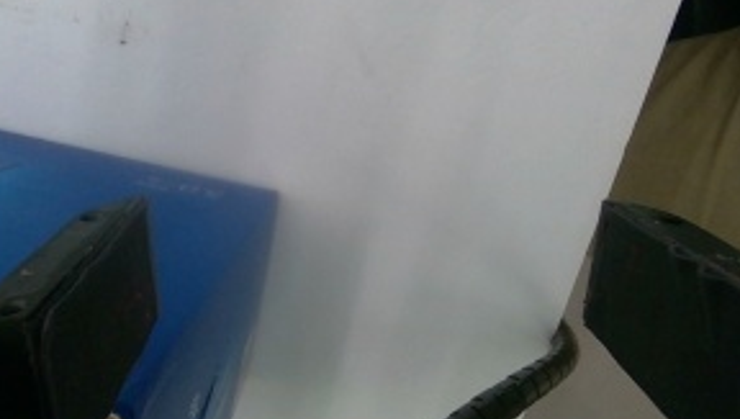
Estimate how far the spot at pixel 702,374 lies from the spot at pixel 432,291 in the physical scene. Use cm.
18.4 centimetres
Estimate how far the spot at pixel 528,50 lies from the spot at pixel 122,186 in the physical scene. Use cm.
17.3 centimetres
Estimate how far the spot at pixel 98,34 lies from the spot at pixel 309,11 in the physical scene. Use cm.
9.3 centimetres
